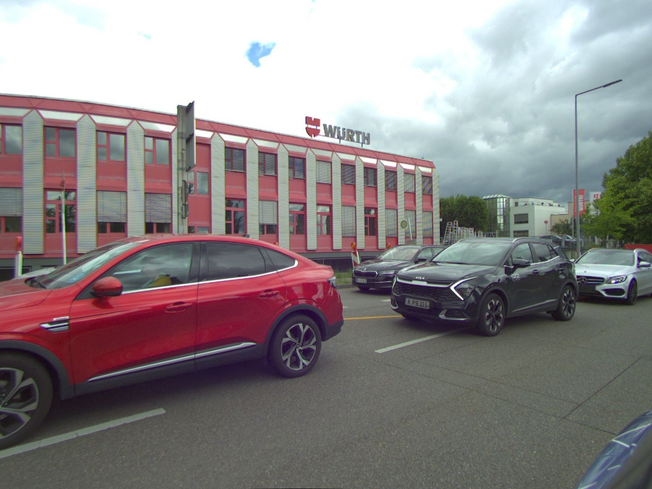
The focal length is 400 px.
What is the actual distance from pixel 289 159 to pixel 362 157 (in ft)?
17.2

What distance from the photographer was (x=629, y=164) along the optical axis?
3673 cm

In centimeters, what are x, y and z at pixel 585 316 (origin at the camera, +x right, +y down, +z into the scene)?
(538, 143, 879)

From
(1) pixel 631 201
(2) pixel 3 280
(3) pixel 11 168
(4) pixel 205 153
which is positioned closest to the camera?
(2) pixel 3 280

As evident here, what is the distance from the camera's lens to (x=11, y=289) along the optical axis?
3124 mm

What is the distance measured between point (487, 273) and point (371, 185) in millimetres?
23041

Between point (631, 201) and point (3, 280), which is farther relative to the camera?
point (631, 201)

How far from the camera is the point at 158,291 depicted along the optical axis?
3.56m

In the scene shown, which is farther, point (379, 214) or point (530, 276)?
point (379, 214)

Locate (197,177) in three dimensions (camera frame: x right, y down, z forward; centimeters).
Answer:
(-807, -406, 2494)

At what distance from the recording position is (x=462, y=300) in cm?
659

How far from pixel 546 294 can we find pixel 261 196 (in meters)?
18.0

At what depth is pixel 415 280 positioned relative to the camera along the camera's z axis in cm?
711

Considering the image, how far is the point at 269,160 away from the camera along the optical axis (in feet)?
89.9

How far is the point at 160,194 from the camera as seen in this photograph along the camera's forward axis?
789 inches

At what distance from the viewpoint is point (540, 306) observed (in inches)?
306

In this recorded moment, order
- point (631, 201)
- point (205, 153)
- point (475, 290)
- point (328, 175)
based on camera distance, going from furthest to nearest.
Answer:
point (631, 201)
point (328, 175)
point (205, 153)
point (475, 290)

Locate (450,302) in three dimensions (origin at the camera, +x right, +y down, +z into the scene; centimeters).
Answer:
(198, 89, 663)

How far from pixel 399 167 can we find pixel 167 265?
2851cm

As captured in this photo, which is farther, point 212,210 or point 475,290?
point 212,210

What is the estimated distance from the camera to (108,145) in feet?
75.8

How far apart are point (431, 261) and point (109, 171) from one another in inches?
670

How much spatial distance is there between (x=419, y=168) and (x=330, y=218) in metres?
10.00
